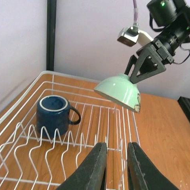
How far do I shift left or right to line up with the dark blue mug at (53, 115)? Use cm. My estimate is 15.4 centimetres left.
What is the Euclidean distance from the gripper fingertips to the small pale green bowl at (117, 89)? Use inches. About 9.0 inches from the small pale green bowl at (117, 89).
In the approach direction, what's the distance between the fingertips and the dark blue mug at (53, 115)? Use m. Something like 0.250 metres.
